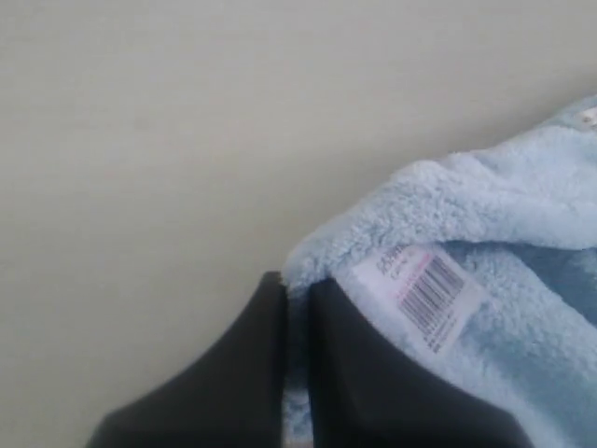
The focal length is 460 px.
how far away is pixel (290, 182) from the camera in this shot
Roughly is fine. 10 in
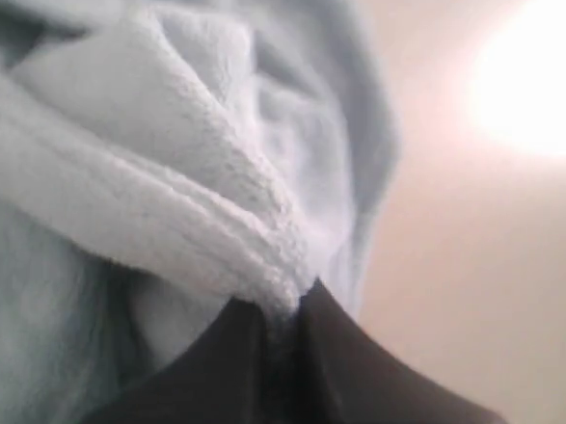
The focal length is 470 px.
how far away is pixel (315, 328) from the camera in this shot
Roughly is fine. 3 in
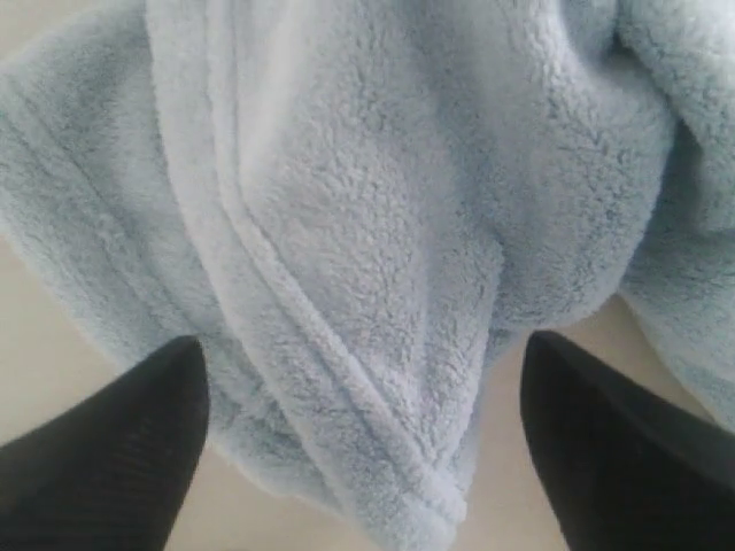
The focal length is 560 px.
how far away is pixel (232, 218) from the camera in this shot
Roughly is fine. 5 in
